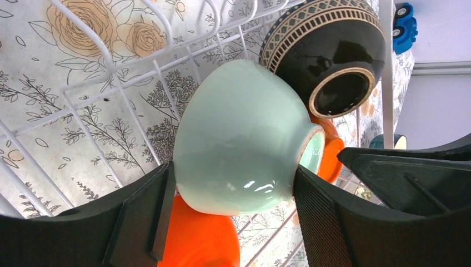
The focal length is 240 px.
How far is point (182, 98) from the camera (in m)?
0.215
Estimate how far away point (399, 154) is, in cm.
19.9
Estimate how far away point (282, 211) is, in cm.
35.2
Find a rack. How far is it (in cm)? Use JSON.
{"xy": [111, 67], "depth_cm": 17.3}
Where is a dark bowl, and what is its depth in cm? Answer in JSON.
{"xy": [327, 50], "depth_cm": 17.3}
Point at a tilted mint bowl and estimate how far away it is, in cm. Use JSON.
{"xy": [239, 139], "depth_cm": 13.1}
